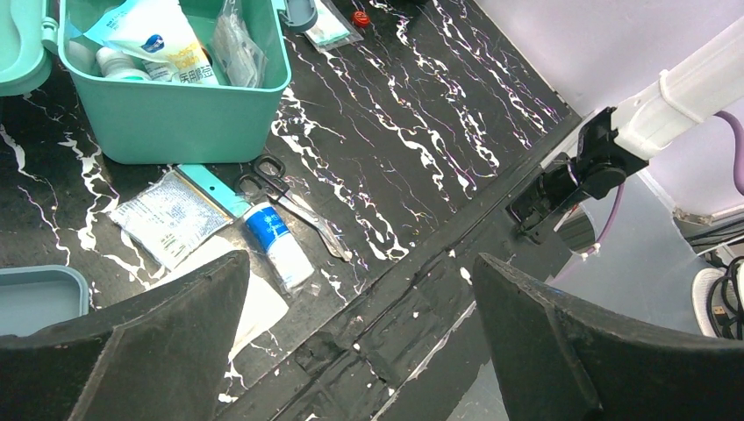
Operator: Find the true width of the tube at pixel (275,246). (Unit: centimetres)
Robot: roughly 3.1 centimetres
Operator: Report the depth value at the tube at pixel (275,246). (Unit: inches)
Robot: roughly 14.0 inches
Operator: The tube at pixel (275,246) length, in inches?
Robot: roughly 3.3 inches
